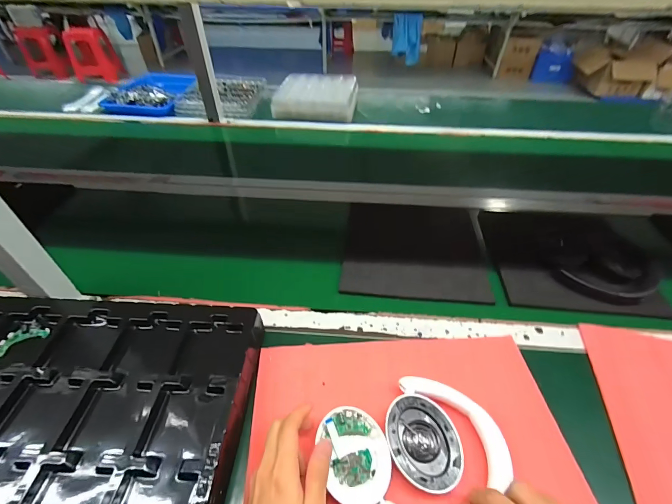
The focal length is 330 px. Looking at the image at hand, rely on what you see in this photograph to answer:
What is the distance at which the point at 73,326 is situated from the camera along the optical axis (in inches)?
18.50

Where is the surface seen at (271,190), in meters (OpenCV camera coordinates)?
(-0.258, -0.244, 1.316)

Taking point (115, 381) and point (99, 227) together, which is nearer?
point (115, 381)

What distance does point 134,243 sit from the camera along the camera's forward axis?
1185mm

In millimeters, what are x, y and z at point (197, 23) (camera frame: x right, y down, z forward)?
(-368, -607, 875)

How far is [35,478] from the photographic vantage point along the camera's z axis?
33.4cm

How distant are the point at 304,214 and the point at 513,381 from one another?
1079 mm

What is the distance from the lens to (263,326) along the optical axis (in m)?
0.51

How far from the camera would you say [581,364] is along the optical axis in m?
0.47

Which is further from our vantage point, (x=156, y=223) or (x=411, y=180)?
(x=411, y=180)

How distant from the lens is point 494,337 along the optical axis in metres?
0.49

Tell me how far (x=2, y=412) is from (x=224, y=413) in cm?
26.3

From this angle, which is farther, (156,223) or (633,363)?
(156,223)

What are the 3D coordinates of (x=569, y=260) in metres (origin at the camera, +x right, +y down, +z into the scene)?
(0.403, 0.014, 0.570)

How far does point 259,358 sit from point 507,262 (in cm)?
45.7

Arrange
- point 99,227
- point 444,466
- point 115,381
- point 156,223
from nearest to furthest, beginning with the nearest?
point 444,466
point 115,381
point 99,227
point 156,223

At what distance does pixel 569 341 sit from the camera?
49.5cm

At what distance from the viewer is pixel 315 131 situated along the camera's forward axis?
1097mm

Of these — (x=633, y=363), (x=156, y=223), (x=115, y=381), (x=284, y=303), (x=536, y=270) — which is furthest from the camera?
(x=284, y=303)

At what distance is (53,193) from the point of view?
36.12 inches

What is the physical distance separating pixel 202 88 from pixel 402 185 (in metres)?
0.86

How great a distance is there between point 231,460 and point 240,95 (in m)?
1.09

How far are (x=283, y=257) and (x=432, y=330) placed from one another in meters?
1.00
